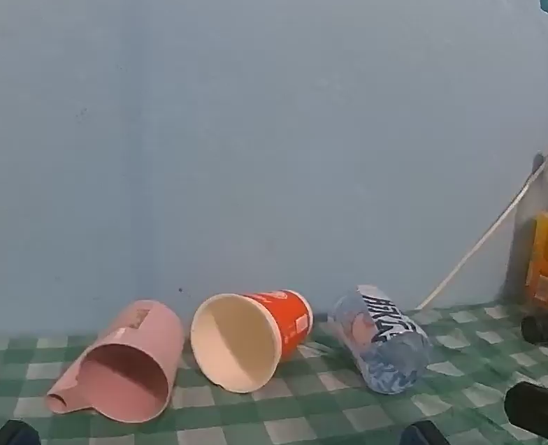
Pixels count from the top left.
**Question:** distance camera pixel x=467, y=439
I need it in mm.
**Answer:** approximately 301 millimetres

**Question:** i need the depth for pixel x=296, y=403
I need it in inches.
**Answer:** approximately 14 inches

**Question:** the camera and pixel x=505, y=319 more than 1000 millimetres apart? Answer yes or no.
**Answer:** no

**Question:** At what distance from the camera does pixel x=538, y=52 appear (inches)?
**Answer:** approximately 21 inches

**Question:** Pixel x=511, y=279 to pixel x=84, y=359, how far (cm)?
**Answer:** approximately 60 centimetres

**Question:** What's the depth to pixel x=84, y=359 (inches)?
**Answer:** approximately 12 inches

